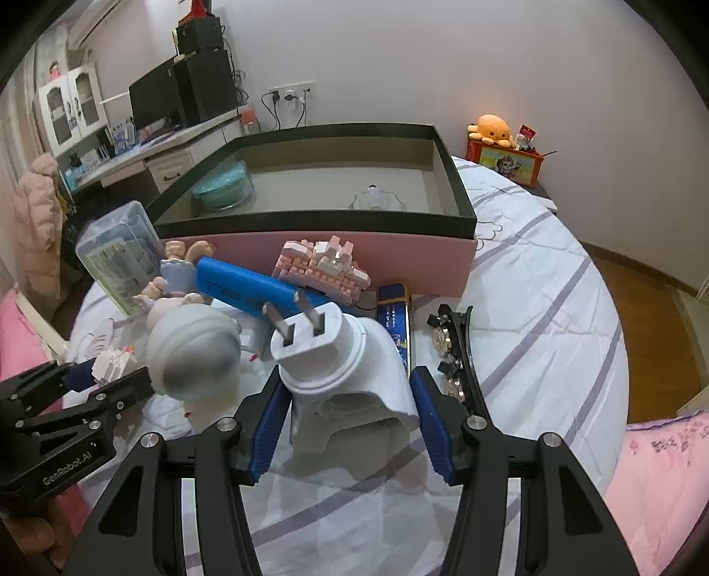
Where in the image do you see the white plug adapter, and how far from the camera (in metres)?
(346, 368), 0.095 metres

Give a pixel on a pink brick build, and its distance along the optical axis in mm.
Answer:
[328, 266], 138 mm

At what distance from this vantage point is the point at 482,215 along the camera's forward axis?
0.235m

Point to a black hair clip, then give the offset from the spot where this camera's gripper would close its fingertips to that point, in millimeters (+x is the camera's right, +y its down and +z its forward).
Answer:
(461, 355), offset (57, -10, 4)

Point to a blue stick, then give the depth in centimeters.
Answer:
[253, 288], 13.9 centimeters

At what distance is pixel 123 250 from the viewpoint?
137mm

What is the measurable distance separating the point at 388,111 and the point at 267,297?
129.9 cm

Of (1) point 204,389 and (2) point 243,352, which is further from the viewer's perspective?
(2) point 243,352

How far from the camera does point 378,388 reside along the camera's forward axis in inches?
3.86

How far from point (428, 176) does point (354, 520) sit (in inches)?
12.91

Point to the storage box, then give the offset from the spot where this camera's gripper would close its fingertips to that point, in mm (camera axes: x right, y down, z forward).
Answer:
(399, 257), offset (28, -64, 29)

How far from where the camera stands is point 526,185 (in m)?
0.936

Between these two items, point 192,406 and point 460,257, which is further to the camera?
point 460,257

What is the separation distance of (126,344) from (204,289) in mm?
108

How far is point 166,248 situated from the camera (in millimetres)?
156

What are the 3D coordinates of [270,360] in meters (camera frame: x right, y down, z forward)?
(-0.046, 0.033, 0.152)

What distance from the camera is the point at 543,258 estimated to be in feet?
0.628

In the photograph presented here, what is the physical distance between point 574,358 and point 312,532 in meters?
0.181

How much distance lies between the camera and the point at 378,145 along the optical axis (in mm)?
308

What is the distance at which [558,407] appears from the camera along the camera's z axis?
0.113 m

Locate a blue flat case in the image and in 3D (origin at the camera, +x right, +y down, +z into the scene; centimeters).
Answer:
(395,324), at (2.5, 1.1, 14.9)

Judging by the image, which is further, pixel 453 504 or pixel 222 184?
pixel 222 184

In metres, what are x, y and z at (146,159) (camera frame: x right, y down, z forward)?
(-0.942, -0.669, 0.875)
